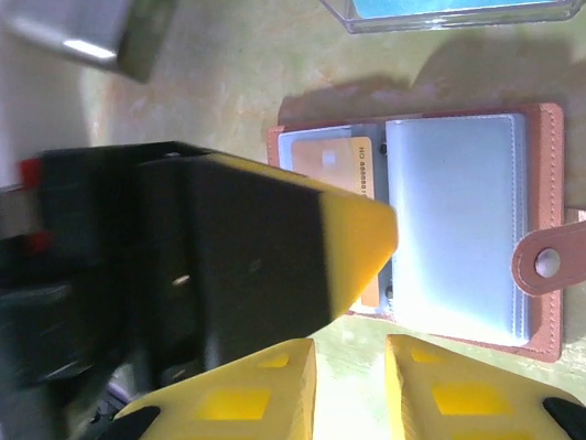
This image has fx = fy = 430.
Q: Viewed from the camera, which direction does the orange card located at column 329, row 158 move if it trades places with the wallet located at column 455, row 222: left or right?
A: right
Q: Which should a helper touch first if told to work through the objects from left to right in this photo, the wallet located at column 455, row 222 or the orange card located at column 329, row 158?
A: the orange card
